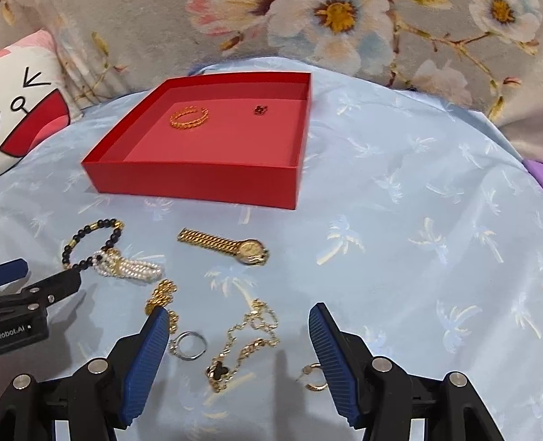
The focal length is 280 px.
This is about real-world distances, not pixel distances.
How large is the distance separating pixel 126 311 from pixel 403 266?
8.58 inches

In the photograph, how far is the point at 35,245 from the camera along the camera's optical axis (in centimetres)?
22.4

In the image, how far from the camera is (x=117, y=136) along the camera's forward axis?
1.037 ft

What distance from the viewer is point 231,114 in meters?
0.389

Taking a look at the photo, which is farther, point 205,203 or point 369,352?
point 205,203

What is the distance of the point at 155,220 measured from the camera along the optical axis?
9.86 inches

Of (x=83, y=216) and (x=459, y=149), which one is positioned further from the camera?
(x=459, y=149)

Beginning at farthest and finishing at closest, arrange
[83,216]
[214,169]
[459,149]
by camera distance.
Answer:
[459,149]
[83,216]
[214,169]

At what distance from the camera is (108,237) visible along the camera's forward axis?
23.5cm

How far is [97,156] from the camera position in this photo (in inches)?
11.19

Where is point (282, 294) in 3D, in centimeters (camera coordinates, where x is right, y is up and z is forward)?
(0.8, -5.2, 19.1)

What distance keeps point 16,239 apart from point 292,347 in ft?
1.096

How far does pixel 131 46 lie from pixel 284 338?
0.592 m

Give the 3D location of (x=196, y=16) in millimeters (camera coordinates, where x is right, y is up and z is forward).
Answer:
(-121, 374, 393)

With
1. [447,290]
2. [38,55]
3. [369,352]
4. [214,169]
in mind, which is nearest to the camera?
[369,352]

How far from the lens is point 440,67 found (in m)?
0.377

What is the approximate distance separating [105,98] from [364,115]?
576mm

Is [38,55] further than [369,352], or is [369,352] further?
[38,55]

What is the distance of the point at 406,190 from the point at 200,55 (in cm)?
44.5

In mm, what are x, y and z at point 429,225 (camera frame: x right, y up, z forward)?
(154, -2, 239)

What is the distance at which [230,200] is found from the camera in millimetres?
261

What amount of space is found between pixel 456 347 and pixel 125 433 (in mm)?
224

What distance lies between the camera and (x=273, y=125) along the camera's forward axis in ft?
1.186
